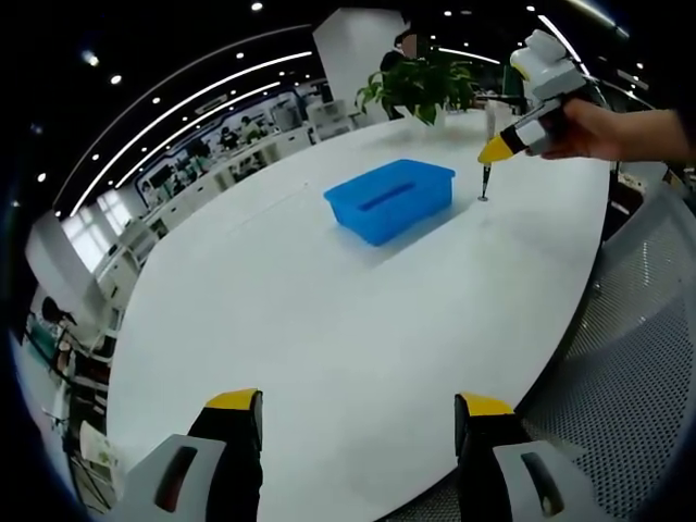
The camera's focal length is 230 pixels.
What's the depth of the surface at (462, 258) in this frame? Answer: 9.6 inches from the camera.
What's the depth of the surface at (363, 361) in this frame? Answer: 7.5 inches from the camera.
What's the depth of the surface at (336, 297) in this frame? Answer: 9.8 inches from the camera.
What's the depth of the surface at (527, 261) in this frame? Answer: 8.4 inches from the camera.
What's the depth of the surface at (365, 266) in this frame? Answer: 10.7 inches from the camera.
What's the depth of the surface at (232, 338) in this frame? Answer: 9.6 inches from the camera.
